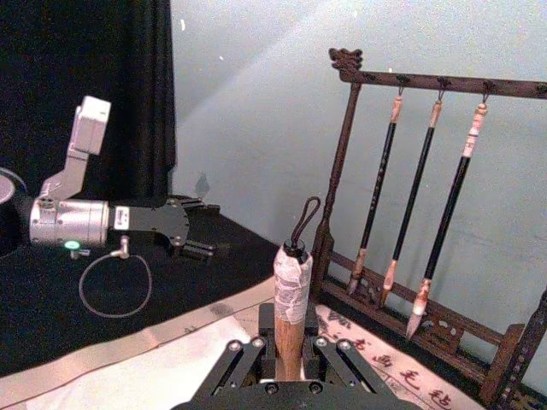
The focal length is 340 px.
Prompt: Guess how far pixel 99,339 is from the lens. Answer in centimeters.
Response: 40.7

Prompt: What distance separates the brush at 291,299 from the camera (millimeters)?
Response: 126

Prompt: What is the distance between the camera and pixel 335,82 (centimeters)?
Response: 57.8

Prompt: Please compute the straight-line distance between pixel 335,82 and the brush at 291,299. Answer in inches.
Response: 20.7

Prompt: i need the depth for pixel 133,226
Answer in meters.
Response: 0.409

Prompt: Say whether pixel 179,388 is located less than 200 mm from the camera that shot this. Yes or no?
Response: no

